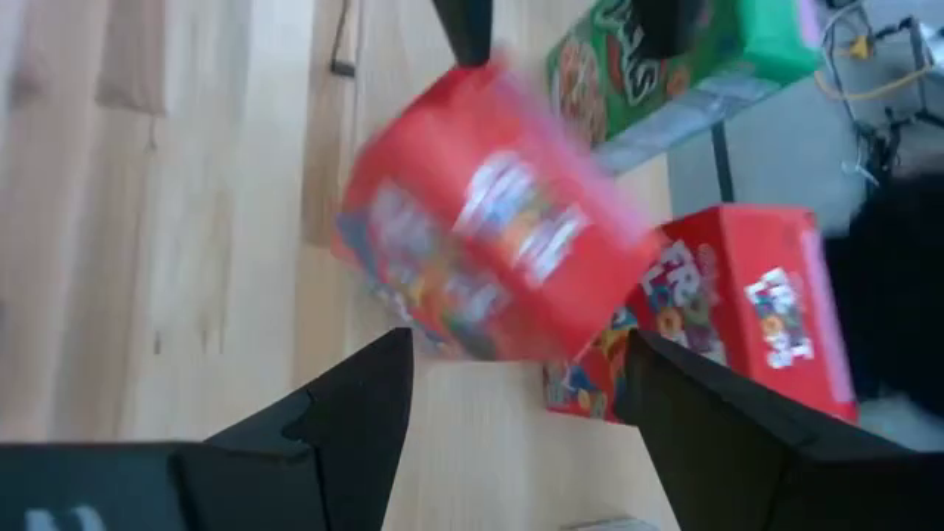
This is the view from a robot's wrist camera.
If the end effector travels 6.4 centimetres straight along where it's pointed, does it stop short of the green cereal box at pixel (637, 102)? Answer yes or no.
yes
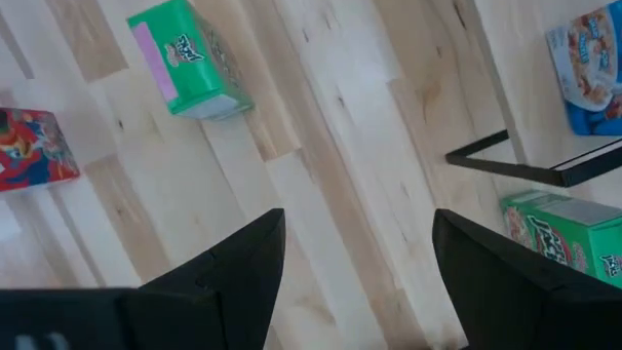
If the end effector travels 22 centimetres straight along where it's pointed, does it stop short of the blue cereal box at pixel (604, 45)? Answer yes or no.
no
